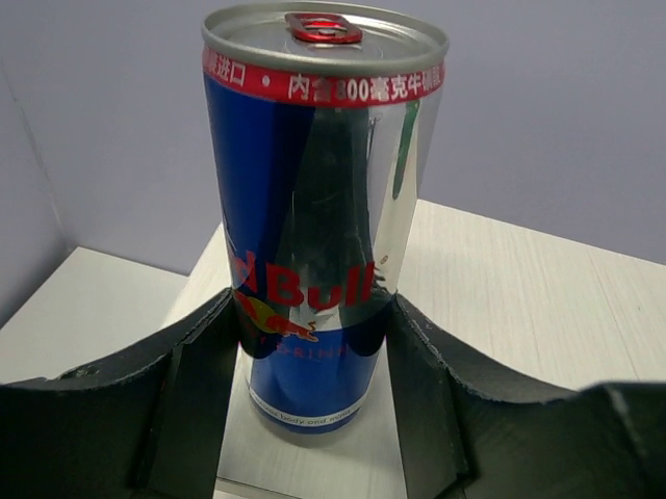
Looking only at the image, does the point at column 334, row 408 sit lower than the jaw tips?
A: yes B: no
A
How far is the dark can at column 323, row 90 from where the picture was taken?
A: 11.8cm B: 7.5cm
B
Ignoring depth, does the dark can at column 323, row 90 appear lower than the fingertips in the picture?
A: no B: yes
A
